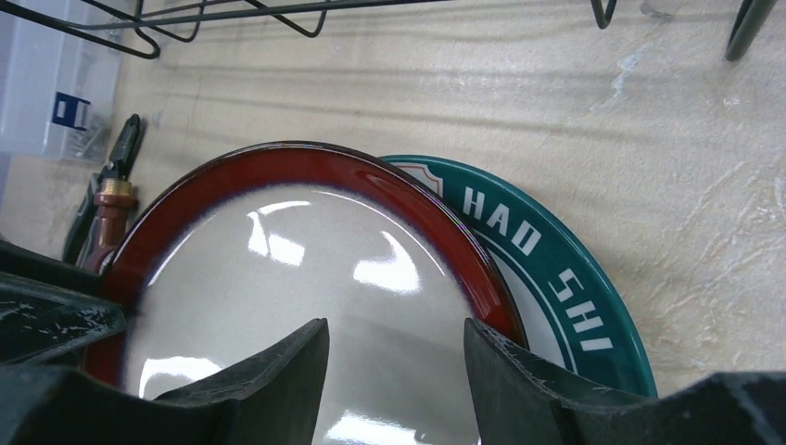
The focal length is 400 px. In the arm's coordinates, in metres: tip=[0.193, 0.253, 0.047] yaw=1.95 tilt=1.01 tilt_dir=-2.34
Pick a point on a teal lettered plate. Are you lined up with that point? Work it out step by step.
Teal lettered plate: at (556, 270)
Where the gripper would land if lowered straight down: (409, 324)
Error right in the picture ≈ 0.054 m
Error up in the picture ≈ 0.019 m
Picture right, in the arm's axes = (cos(yaw), sin(yaw)) = (cos(1.95), sin(1.95)) = (-0.370, 0.929)
Picture up, in the arm's axes = (-sin(yaw), cos(yaw)) = (-0.929, -0.370)
Move = error right · picture right + error up · picture up = 0.054 · (-0.370, 0.929) + 0.019 · (-0.929, -0.370) = (-0.038, 0.043) m
Target = tip + move = (0.193, 0.253) + (-0.038, 0.043) = (0.155, 0.296) m
Distance to move = √((-0.038)² + 0.043²) = 0.057 m
Lined up (within 0.02 m)? 0.057 ≥ 0.02, so no
